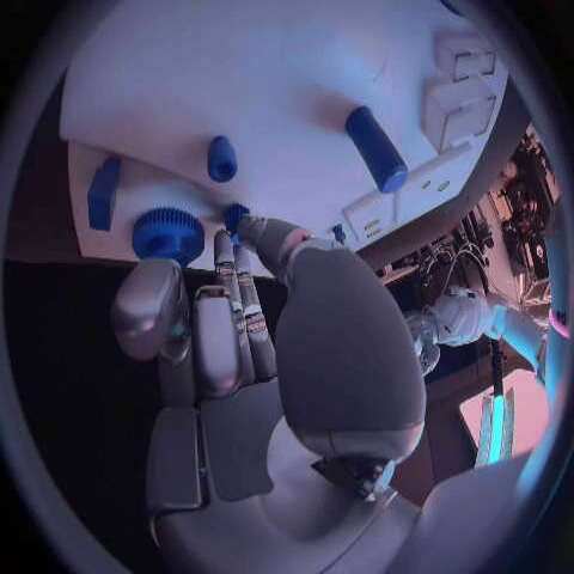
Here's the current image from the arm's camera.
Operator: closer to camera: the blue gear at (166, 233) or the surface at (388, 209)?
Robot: Looks like the blue gear at (166, 233).
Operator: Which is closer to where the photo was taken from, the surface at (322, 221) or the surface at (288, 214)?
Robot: The surface at (288, 214), it seems.
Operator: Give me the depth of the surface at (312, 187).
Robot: Maybe 4.5 inches.
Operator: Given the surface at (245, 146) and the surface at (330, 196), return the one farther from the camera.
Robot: It would be the surface at (330, 196).
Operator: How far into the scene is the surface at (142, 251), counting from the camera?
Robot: Estimated at 3.9 inches.
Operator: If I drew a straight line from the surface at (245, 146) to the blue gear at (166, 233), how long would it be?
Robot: ~3.0 inches
